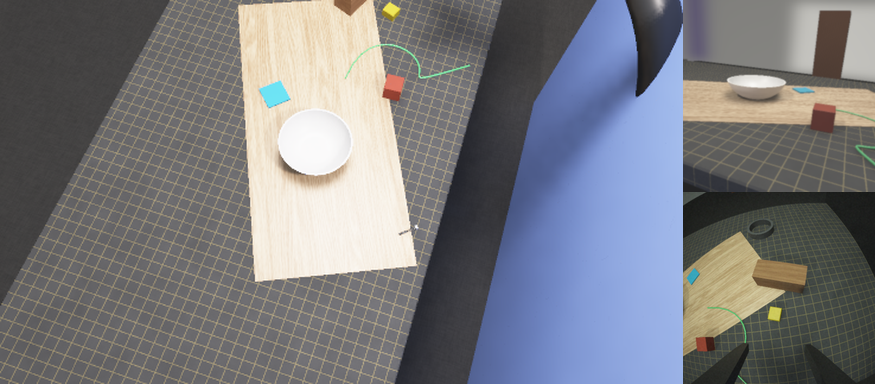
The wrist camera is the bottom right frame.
**How far is the tile at (693, 276) from me, looking through this camera in centimeters? Spell it out.**
thirty-three centimetres

**What is the distance between the camera and the block at (775, 314) in centimeters? Spell it out.**
twenty-five centimetres

**Judging from the image, how far is the cube at (705, 344) from the spot at pixel (853, 219) in centimeters? Spell it out.**
fifty-eight centimetres

**Judging from the image, how far is the spot at pixel (865, 240) from the tile at (693, 276) in centimeters? Spell it out.**
fifty-nine centimetres

